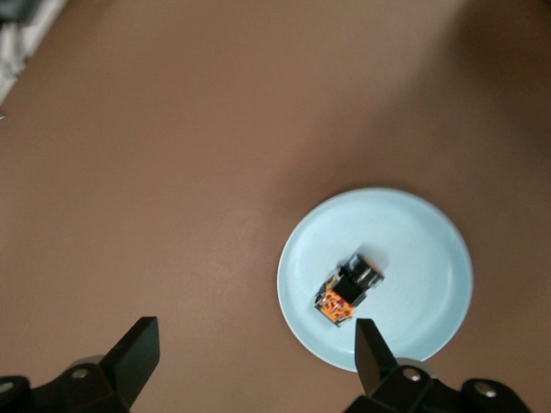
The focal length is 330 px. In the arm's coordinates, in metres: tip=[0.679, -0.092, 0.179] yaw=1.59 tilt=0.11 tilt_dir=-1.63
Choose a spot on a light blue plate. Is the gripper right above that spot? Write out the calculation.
Light blue plate: at (417, 307)
Where the gripper would land: (286, 259)
Gap right in the image: about 0.131 m
Gap up in the image: about -0.053 m
Image right, in the arm's axes = (cos(yaw), sin(yaw)) = (cos(1.59), sin(1.59)) = (-0.019, 1.000)
Image up, in the arm's axes = (-sin(yaw), cos(yaw)) = (-1.000, -0.019)
Move = gap right * image right + gap up * image up = 0.131 * (-0.019, 1.000) + (-0.053) * (-1.000, -0.019) = (0.051, 0.132) m
New position = tip + move = (0.679, -0.092) + (0.051, 0.132) = (0.730, 0.040) m
Distance to move = sqrt(0.051^2 + 0.132^2) = 0.142 m
Lined up (within 0.02 m)? 0.142 >= 0.02, so no
